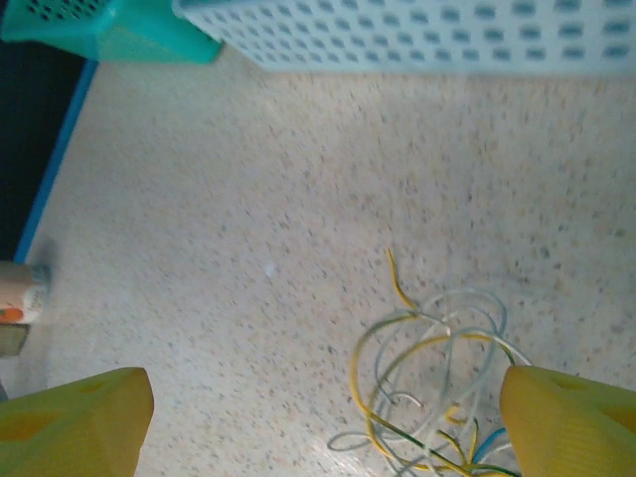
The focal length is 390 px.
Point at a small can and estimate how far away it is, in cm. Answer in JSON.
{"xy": [23, 282], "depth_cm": 45.1}
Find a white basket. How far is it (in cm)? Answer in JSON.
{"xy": [544, 37], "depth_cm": 15.8}
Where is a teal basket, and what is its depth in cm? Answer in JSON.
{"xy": [166, 34], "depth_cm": 31.5}
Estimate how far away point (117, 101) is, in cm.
48.0
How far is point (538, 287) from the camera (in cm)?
17.2
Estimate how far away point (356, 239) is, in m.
0.23
